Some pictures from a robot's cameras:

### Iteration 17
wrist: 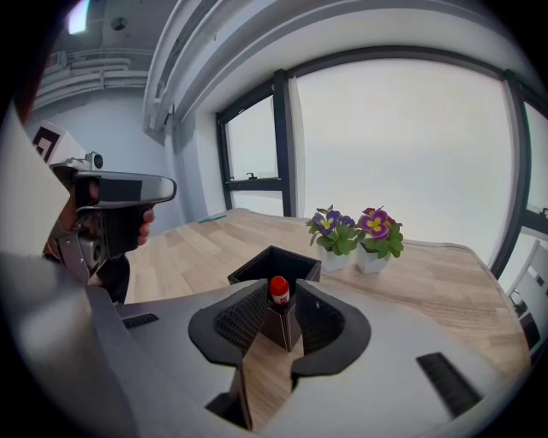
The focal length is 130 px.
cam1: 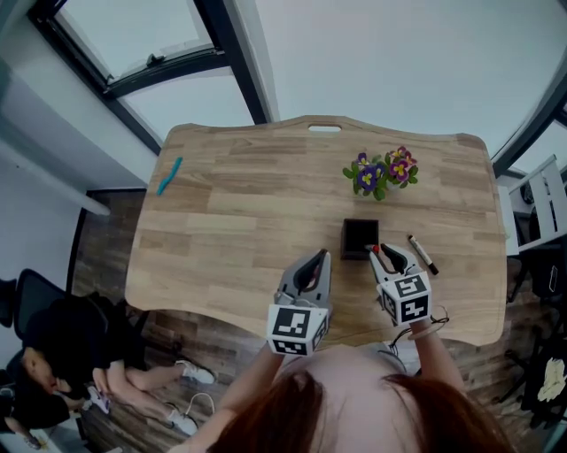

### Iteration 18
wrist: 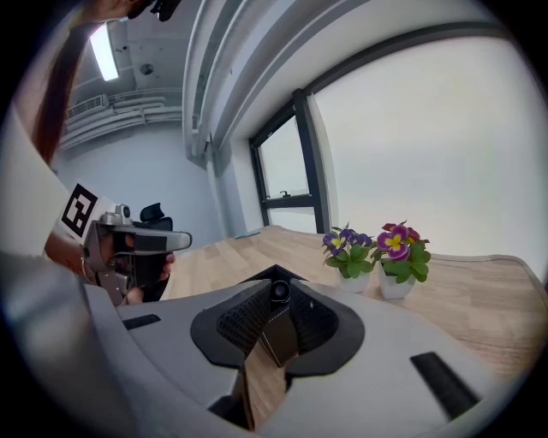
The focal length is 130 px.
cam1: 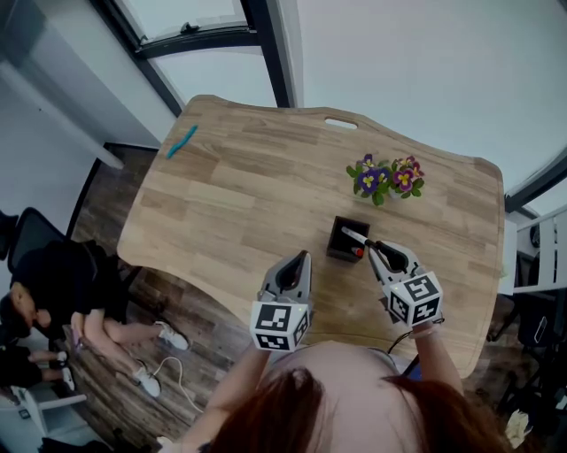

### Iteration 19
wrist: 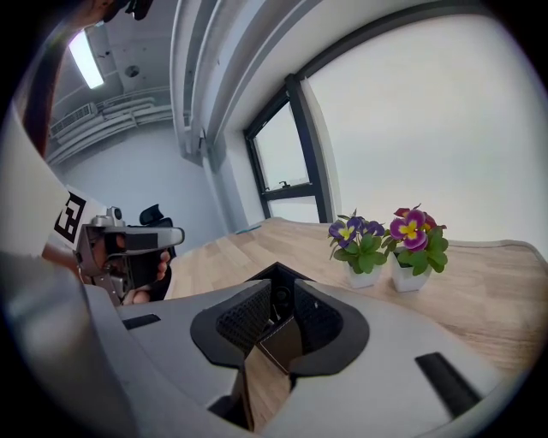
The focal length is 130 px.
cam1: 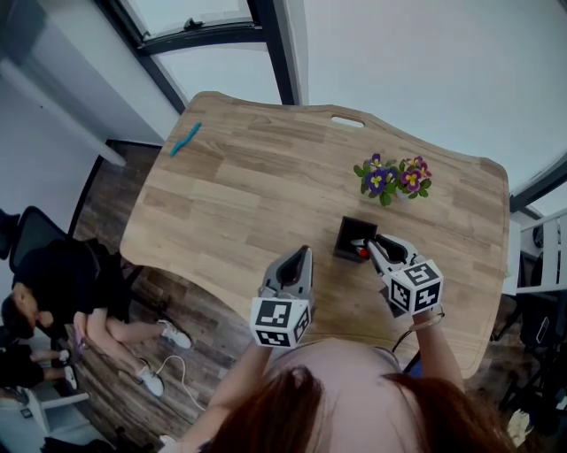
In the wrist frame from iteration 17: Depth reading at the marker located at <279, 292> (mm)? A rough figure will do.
111 mm
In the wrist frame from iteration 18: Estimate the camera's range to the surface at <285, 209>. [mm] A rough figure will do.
1364 mm
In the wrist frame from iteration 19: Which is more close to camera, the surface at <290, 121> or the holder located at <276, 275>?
the holder located at <276, 275>
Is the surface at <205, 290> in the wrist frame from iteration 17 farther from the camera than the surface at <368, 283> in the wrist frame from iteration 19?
yes
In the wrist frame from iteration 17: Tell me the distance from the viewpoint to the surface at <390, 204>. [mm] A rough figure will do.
631 mm
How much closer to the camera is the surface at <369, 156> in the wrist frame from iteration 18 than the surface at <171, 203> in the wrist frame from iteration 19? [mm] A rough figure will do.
1203 mm
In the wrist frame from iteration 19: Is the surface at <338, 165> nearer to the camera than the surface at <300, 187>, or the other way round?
the surface at <338, 165>
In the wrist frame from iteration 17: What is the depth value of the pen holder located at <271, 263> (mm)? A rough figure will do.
204 mm
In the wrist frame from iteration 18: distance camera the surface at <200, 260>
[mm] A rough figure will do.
573 mm
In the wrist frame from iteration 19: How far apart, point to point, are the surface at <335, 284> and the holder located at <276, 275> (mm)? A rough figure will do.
154 mm
